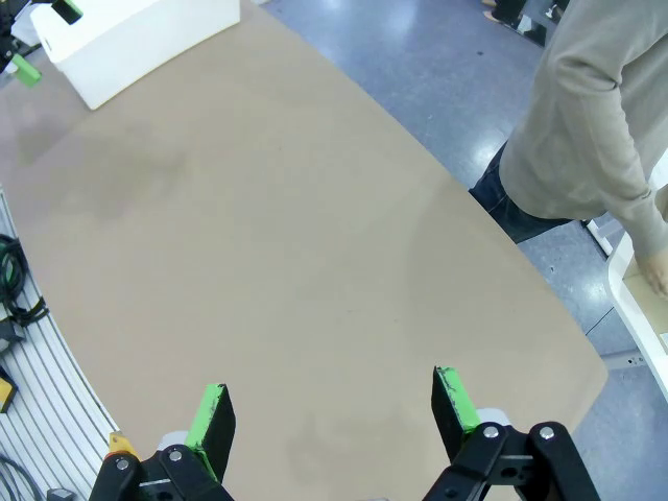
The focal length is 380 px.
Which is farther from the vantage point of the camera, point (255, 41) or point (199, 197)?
point (255, 41)

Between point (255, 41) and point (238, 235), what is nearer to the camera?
point (238, 235)

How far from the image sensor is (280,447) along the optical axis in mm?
426

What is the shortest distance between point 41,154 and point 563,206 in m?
0.95

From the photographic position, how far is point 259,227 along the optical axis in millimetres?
504

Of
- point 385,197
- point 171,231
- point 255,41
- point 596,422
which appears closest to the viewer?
point 171,231

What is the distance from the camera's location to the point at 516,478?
0.08 m

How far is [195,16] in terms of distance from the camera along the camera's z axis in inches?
20.89

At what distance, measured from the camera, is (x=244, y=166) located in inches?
20.77

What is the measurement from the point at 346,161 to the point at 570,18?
0.40 m

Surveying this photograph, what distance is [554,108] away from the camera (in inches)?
18.69

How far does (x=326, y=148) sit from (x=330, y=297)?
0.22 metres

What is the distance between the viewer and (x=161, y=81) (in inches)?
22.24

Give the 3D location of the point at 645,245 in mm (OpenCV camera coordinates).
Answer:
(491, -23, 451)

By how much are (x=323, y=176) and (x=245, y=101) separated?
0.611ft

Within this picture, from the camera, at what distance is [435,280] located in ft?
1.66

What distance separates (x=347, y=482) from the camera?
41.9 cm

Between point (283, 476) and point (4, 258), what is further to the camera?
point (4, 258)

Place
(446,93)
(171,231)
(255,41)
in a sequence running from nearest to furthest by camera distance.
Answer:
1. (171,231)
2. (255,41)
3. (446,93)

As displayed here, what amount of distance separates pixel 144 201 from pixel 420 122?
62.42 inches

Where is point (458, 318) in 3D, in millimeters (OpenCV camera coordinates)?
(171, 79, 492)

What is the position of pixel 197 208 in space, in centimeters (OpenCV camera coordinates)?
(-18.7, -7.3, 50.3)

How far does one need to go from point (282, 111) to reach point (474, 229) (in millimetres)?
344
